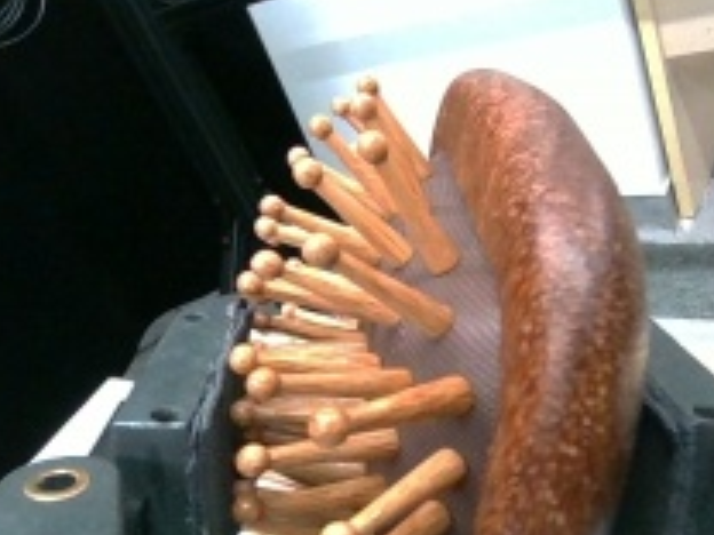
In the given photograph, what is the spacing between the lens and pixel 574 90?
1330mm

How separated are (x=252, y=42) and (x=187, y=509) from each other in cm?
133.9

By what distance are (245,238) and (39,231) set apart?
1.270 feet

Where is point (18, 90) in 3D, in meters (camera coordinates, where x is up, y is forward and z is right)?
(0.307, 1.304, -0.591)

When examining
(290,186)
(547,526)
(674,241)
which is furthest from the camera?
(290,186)

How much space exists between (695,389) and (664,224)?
1443mm

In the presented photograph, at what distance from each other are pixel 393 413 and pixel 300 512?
0.055ft

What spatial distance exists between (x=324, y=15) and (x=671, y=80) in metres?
0.65

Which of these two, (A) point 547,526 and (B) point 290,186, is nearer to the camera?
(A) point 547,526

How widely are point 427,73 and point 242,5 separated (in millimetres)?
410

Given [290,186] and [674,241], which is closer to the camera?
[674,241]

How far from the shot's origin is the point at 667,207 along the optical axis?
1392 millimetres

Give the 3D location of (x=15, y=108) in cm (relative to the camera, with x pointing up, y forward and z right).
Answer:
(27.7, 130.0, -59.5)

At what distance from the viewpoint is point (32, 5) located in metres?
1.31

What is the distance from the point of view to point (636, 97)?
1.29 meters

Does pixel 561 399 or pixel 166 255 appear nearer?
pixel 561 399

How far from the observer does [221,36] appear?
4.397ft

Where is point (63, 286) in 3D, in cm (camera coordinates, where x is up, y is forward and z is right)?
(-3.6, 138.3, -55.0)

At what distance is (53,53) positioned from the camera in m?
1.34

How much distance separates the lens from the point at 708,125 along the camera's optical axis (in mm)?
1446

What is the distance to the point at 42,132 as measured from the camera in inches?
52.63

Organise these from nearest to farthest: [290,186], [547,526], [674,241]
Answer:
[547,526] → [674,241] → [290,186]

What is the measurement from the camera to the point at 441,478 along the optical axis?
78 millimetres
